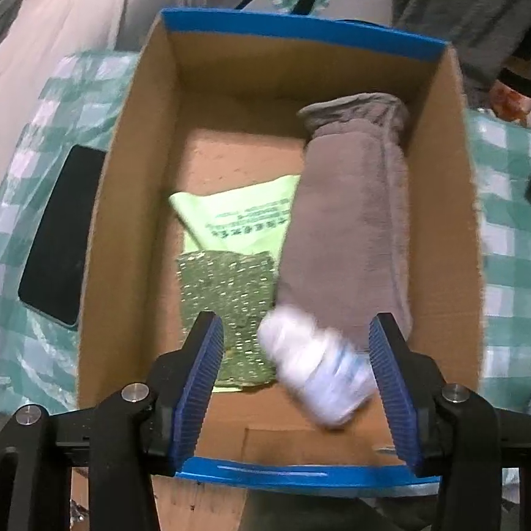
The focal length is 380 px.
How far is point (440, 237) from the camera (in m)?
0.256
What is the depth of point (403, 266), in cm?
29.0
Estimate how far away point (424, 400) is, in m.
0.076
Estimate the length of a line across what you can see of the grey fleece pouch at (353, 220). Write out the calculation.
Actual span ~ 9.3 cm
Edge pixels: (290, 222), (408, 220)
Span in the image = sqrt((408 - 290)**2 + (222 - 220)**2) = 118 px
